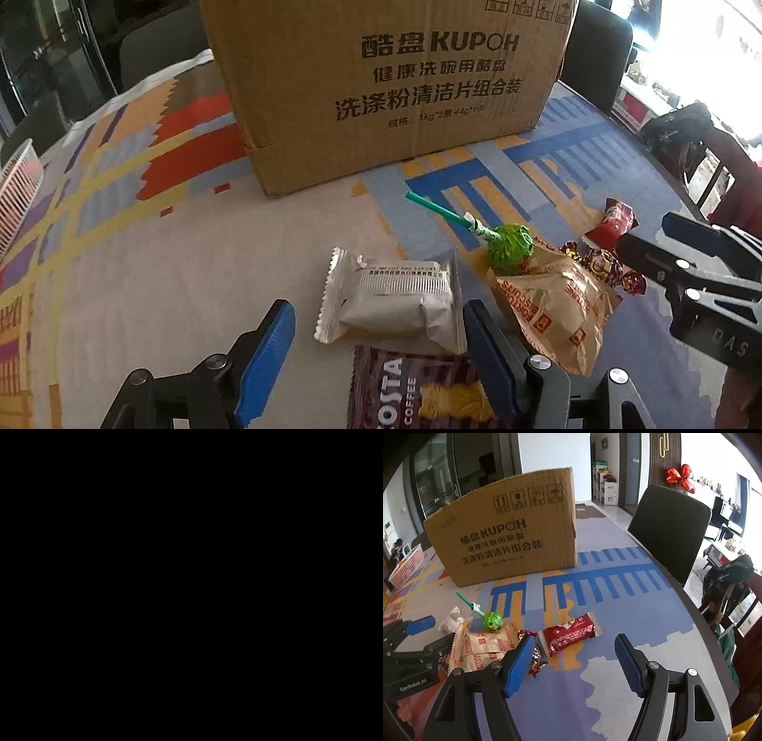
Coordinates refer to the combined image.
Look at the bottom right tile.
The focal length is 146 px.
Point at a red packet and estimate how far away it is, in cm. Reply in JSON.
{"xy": [570, 634], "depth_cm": 13.7}
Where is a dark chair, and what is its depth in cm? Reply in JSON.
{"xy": [669, 528], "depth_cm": 46.0}
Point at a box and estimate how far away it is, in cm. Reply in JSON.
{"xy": [511, 535], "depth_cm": 16.4}
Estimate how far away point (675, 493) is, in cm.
39.4
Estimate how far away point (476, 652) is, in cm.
10.2
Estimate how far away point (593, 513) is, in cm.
41.2
